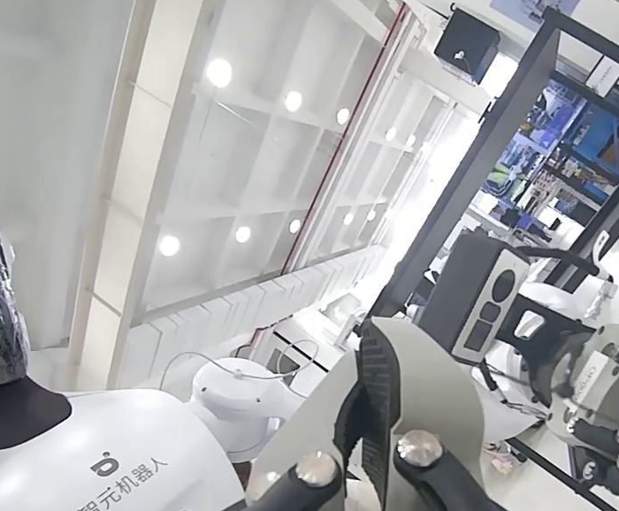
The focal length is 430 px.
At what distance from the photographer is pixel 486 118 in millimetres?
915

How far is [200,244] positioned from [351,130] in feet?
6.931

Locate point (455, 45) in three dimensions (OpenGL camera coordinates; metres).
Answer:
(1.086, 1.572, -3.320)

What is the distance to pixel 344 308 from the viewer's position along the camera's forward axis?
5750 mm

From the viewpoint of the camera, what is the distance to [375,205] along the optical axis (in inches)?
235.03

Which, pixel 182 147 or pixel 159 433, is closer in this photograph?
pixel 159 433

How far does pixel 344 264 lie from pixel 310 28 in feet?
8.903

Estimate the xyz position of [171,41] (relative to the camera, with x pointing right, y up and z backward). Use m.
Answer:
(-0.889, 1.371, -3.162)

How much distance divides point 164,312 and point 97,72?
6.931ft

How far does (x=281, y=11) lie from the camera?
3.882m

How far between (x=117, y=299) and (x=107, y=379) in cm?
81.4

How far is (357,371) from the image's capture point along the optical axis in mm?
108

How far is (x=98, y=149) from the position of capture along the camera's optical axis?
11.329 feet

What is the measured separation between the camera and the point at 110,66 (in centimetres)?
324.3

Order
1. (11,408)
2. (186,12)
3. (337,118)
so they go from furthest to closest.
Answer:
(337,118) → (186,12) → (11,408)

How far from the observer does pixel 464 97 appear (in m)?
4.978

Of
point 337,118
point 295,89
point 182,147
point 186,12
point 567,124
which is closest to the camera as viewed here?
point 567,124

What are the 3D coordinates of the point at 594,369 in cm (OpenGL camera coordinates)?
(14.8, -5.9, -20.0)

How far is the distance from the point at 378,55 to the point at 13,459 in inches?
212.35

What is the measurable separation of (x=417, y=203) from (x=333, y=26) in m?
2.354

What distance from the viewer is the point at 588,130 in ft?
8.314

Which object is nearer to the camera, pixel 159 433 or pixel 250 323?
pixel 159 433

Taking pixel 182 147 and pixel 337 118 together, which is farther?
pixel 337 118
